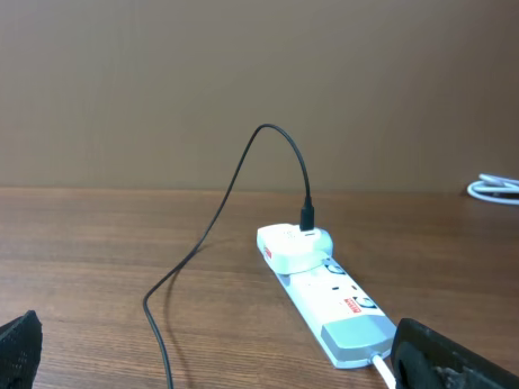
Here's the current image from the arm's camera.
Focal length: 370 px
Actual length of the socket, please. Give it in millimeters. 151 mm
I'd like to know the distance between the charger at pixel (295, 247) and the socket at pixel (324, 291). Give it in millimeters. 50 mm
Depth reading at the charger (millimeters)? 366 mm
